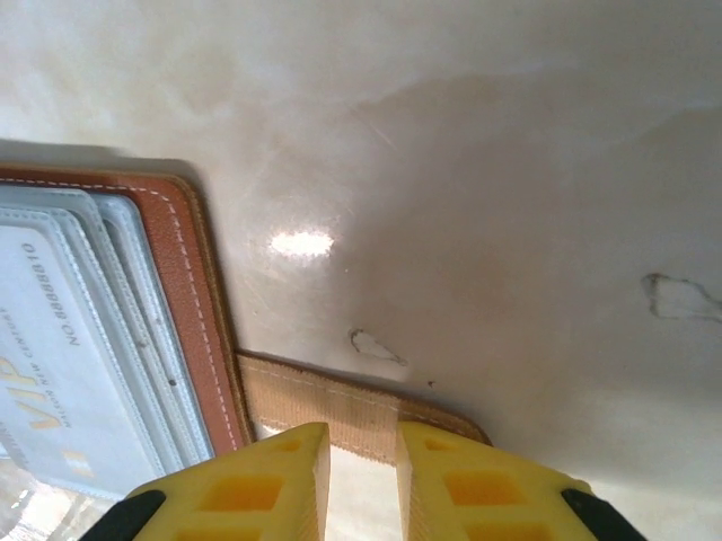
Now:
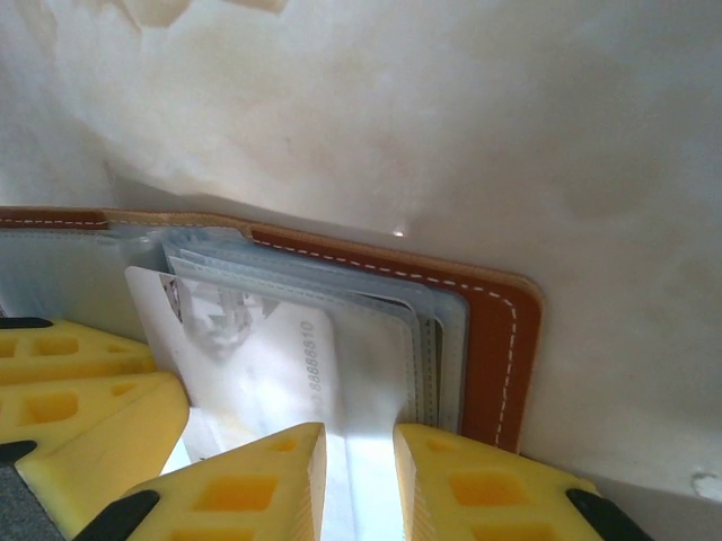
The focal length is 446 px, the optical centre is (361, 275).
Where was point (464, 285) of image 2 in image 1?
[134, 190]
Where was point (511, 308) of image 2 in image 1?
[168, 203]
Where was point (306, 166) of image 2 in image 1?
out of view
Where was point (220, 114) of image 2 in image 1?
out of view
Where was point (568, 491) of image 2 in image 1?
on the gripper
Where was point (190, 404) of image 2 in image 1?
out of view
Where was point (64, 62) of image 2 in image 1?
out of view
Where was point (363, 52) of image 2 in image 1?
out of view
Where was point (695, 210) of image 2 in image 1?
[260, 92]
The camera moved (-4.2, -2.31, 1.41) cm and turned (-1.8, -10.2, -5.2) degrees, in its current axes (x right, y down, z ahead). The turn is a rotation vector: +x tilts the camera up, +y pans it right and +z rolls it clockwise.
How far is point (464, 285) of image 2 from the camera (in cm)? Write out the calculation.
In image 1: (134, 190)
Lens distortion: small
Corrected for the turn = (134, 190) rotated by (1.8, 10.2, 5.2) degrees = (234, 166)
Disparity in x = 234 - 464 = -230 px
Pixels from centre = 234 - 361 = -127 px
Depth = (focal length * move right - pixels from centre * move ahead) / disparity = (446 * (-4.2) - (-127) * 1.41) / (-230) = (-1873.2 - (-179.07)) / (-230) = -1694.13 / (-230) = 7.4 cm
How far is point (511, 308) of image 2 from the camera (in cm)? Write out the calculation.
In image 1: (168, 203)
Lens distortion: small
Corrected for the turn = (168, 203) rotated by (1.8, 10.2, 5.2) degrees = (263, 180)
Disparity in x = 263 - 511 = -248 px
Pixels from centre = 263 - 361 = -98 px
Depth = (focal length * move right - pixels from centre * move ahead) / disparity = (446 * (-4.2) - (-98) * 1.41) / (-248) = (-1873.2 - (-138.18)) / (-248) = -1735.02 / (-248) = 7.0 cm
